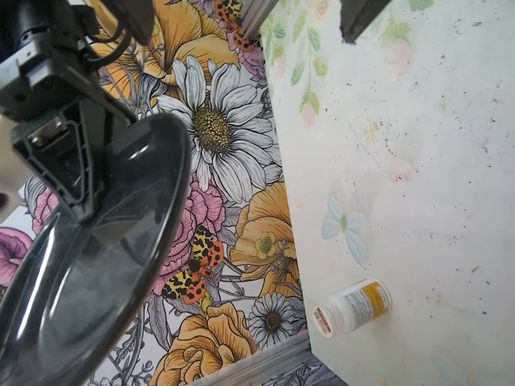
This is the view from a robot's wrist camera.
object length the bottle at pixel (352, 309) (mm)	114
